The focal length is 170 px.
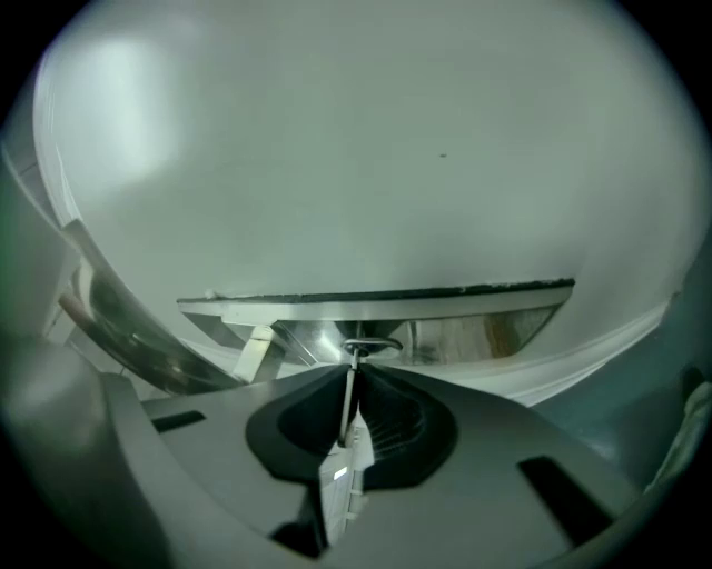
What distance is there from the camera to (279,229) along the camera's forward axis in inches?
2.50

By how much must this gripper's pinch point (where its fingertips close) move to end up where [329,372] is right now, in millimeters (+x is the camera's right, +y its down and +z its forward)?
(-10, 1, -14)

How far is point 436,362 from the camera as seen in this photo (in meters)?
0.119

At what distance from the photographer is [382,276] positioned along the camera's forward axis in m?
0.074

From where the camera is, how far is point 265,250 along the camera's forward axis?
7.2 centimetres

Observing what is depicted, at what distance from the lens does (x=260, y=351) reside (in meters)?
0.092

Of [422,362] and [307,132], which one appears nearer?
[307,132]

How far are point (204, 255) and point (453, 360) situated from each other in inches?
6.85

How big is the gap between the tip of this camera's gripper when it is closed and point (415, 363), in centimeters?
5.6

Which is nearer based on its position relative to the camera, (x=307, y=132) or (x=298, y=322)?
(x=307, y=132)

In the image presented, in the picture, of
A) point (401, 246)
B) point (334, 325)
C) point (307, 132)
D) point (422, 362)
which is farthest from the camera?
point (422, 362)

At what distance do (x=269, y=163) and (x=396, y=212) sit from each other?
0.153 ft

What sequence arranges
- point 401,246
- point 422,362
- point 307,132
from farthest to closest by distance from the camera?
1. point 422,362
2. point 401,246
3. point 307,132

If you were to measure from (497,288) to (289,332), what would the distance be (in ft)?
0.382

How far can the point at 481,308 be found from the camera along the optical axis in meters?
0.069

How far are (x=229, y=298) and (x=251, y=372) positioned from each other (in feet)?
0.184

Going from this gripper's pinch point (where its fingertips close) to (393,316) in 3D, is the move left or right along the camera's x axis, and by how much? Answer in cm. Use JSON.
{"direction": "right", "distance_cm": 2.3}

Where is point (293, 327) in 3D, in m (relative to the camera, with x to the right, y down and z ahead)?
(-0.037, 0.026, 0.090)

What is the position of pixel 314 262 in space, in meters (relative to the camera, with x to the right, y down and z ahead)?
(-0.020, -0.009, 0.074)

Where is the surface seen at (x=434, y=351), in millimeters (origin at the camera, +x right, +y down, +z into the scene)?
(47, 43, 95)

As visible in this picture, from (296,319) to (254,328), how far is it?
1.28 inches

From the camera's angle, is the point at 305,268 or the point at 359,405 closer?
the point at 305,268

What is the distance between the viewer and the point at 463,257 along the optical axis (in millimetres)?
62

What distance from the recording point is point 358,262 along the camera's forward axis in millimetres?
71

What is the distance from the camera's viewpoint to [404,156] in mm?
41

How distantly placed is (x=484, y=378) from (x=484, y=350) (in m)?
0.121

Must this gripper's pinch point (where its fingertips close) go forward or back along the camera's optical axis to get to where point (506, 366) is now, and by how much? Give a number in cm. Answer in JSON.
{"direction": "forward", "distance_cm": 3.5}
